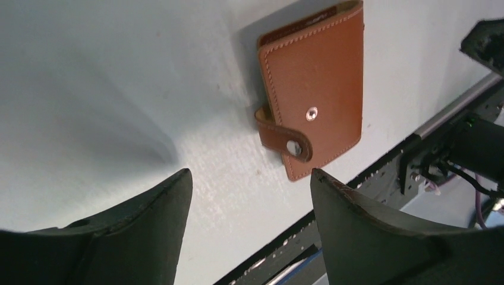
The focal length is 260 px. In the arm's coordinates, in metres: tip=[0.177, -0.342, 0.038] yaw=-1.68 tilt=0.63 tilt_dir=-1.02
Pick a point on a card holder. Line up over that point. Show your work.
Card holder: at (308, 120)
Going straight down, the gripper lands at: (229, 152)
Error right in the picture ≈ 0.048 m
Error up in the picture ≈ 0.020 m
Picture right, in the arm's axes = (cos(yaw), sin(yaw)) = (cos(-1.68), sin(-1.68)) = (-0.109, -0.994)
Picture up, in the arm's axes = (-sin(yaw), cos(yaw)) = (0.994, -0.109)
Move = error right × picture right + error up × picture up = 0.048 × (-0.109, -0.994) + 0.020 × (0.994, -0.109) = (0.015, -0.050) m
Goal = tip + move = (0.177, -0.342) + (0.015, -0.050) = (0.192, -0.392) m
Length of the move = √(0.015² + (-0.050)²) = 0.052 m
Lined up to begin with (within 0.02 m)? 0.052 ≥ 0.02, so no
